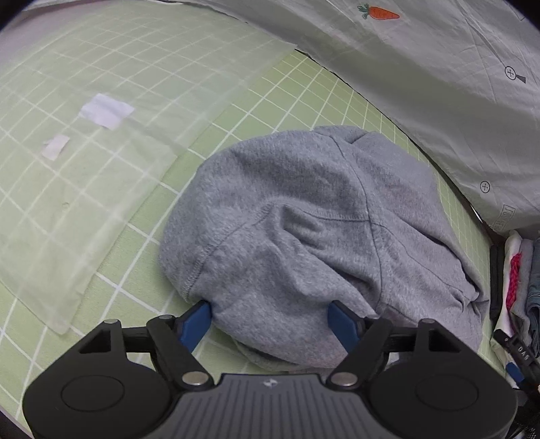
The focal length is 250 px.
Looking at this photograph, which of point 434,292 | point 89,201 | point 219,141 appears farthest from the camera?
point 219,141

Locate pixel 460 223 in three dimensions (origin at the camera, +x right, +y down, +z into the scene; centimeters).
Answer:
(43.0, -4.5, 46.1)

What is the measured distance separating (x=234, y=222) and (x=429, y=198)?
251mm

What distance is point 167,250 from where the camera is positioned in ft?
0.517

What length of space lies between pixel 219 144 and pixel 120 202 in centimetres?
11.5

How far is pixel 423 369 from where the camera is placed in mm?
56

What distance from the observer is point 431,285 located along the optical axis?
207 mm

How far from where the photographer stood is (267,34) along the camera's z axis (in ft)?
1.255

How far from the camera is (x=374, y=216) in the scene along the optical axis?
19.0 centimetres

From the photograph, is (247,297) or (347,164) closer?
(247,297)

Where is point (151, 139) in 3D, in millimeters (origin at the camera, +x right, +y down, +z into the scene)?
(-117, -99, 209)

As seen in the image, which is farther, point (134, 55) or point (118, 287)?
point (134, 55)

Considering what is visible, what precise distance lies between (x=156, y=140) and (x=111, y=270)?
5.10 inches

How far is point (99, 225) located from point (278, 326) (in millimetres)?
156

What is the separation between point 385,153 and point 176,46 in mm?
334

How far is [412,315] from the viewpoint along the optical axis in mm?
181

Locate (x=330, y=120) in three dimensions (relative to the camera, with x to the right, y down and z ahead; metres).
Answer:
(0.087, -0.184, 0.343)

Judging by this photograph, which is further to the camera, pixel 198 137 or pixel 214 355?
pixel 198 137

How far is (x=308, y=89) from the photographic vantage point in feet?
1.157

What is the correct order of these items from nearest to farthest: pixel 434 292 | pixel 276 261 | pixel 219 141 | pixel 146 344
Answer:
pixel 146 344, pixel 276 261, pixel 434 292, pixel 219 141

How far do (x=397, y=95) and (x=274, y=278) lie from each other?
19.42 inches

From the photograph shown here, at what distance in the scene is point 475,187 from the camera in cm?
45.1

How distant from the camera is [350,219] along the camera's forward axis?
18.7 centimetres
